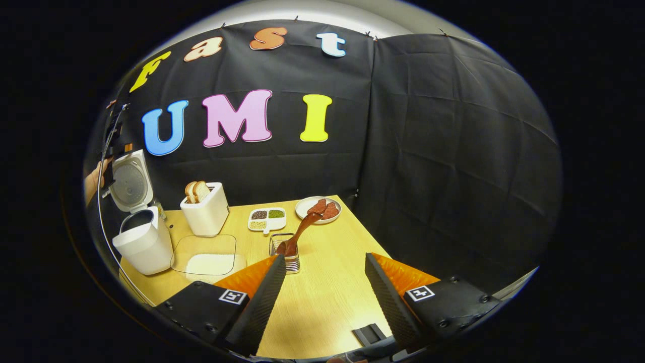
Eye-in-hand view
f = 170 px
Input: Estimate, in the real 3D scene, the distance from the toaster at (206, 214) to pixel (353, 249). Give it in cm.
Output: 53 cm
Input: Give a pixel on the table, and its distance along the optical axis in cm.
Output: (327, 303), 29 cm
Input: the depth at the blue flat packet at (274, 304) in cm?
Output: I can't spot any blue flat packet.
